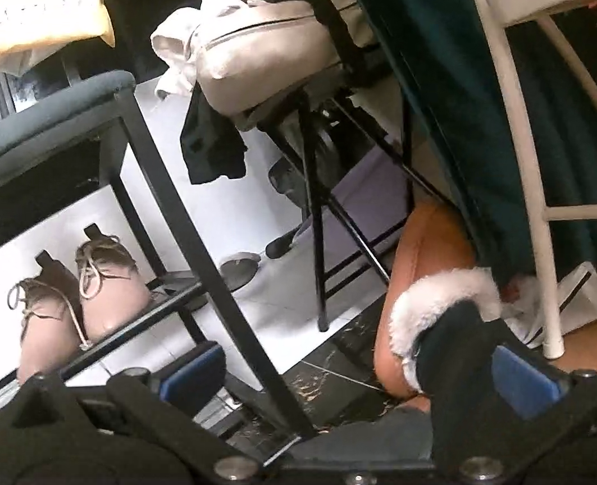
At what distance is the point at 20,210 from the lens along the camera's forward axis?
449 mm

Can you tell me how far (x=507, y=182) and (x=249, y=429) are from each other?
507mm

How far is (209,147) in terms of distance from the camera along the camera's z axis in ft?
1.845

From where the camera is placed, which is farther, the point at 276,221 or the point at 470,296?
the point at 276,221

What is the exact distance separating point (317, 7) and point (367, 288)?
0.613m

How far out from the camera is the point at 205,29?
0.409 m

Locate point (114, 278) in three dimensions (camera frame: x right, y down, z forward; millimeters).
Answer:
(-204, 38, 430)

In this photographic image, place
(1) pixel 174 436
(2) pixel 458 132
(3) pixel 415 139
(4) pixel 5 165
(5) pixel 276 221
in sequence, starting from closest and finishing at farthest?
(1) pixel 174 436 < (4) pixel 5 165 < (2) pixel 458 132 < (3) pixel 415 139 < (5) pixel 276 221

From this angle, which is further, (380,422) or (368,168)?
(368,168)

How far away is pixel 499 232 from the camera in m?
0.491

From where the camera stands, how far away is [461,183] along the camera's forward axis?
45.5 centimetres

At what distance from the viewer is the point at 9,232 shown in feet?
1.663

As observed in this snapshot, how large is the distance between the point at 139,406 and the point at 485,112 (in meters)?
0.496

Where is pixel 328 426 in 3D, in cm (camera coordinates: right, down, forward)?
(3.3, 23.7, 50.3)

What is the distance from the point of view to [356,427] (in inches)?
15.03

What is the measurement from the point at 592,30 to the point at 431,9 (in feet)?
1.085

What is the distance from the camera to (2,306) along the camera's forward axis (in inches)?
53.89

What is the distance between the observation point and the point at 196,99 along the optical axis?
22.60 inches

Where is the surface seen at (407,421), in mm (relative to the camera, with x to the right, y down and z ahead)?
(102, 175, 371)

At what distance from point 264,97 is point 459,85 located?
231 mm

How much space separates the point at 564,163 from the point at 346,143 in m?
1.063

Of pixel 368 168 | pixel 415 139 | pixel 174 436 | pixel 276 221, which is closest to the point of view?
pixel 174 436
